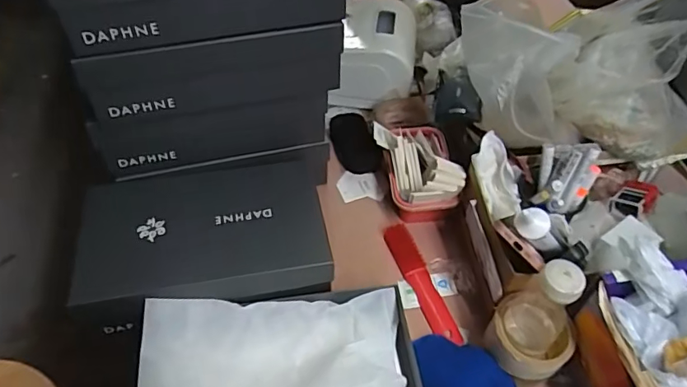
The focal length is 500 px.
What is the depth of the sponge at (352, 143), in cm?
84.4
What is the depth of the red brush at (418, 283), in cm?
68.0
